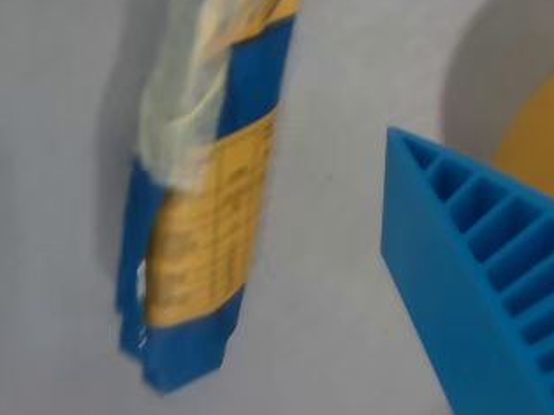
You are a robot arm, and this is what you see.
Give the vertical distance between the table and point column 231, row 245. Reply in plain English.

Its height is 1.0 inches.

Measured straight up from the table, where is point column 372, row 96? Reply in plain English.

Its height is 0.0 inches.

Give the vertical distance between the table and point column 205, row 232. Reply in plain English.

It's 1.3 inches up.

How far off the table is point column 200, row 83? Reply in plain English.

Its height is 1.5 inches.

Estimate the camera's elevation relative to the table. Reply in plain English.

It's 10.2 inches up.

